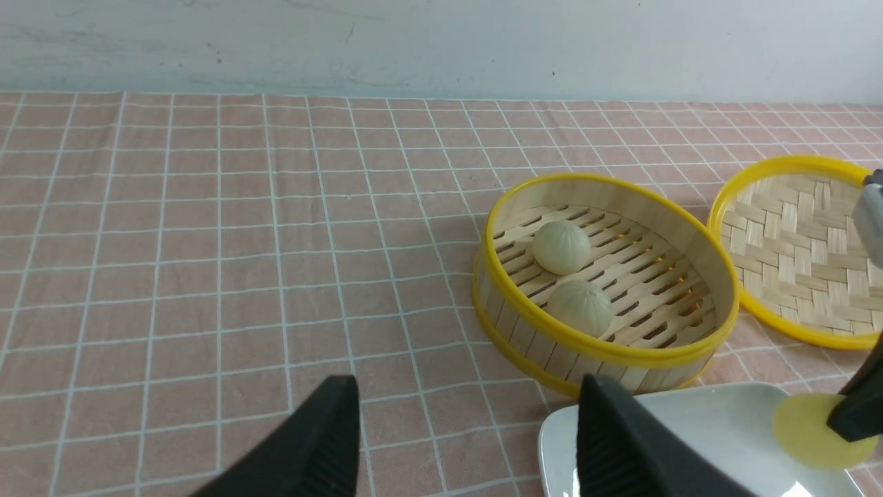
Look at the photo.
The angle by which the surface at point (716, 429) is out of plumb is 83 deg.
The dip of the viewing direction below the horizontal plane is 43 deg.
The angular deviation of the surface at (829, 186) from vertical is 54 deg.
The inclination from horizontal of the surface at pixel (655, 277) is 0 deg.
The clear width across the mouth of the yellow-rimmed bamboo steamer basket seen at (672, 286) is 8.5 inches.
